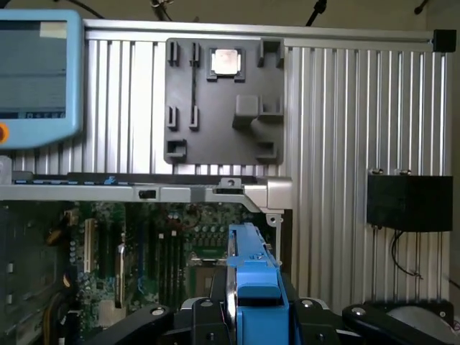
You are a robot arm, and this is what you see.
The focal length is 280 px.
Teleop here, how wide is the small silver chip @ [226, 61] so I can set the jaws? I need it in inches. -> Just about 1.9 inches.
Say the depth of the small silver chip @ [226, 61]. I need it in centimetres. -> Maybe 47.6 centimetres.
